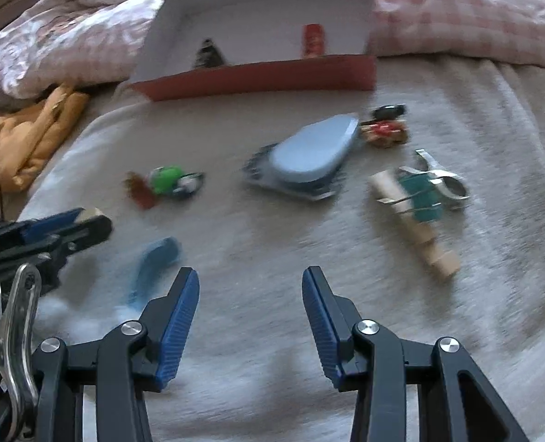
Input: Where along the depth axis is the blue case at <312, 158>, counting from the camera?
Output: 16.8 cm
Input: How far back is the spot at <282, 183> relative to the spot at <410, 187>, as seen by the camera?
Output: 4.1 cm
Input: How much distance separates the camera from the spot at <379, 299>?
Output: 13.2 cm
